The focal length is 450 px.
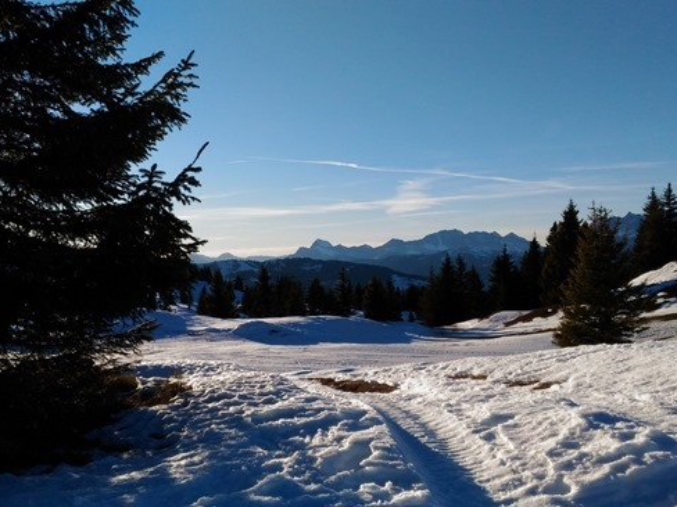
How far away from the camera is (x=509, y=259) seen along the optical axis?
64.0 metres

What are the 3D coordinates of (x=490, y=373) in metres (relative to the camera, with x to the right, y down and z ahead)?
(4.69, 3.72, 14.04)

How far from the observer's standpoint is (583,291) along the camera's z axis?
21.9m

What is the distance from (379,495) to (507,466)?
85.1 inches

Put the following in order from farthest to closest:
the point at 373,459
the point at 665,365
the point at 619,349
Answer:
the point at 619,349 → the point at 665,365 → the point at 373,459

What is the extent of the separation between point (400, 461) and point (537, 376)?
27.0 ft

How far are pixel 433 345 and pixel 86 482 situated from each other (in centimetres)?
2789

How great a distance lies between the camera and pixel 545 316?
149 ft

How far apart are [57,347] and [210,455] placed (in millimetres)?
3430

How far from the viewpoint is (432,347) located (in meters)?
30.4

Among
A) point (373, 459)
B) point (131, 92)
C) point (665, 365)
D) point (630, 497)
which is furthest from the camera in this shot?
point (665, 365)

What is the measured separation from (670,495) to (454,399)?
521 cm

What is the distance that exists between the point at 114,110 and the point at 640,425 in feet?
31.0

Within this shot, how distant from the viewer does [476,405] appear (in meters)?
9.46

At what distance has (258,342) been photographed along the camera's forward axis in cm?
3255

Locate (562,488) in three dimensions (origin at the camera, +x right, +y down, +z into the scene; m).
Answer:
(2.76, 2.90, 5.61)

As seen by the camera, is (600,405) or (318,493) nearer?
(318,493)

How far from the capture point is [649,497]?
516 centimetres

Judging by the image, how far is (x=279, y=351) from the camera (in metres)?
26.0

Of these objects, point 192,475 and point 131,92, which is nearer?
point 192,475

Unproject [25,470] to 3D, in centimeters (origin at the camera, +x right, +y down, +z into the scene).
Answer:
(-450, 313, 649)

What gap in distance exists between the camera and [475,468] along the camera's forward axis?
20.9 feet

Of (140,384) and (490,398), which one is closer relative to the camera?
(490,398)
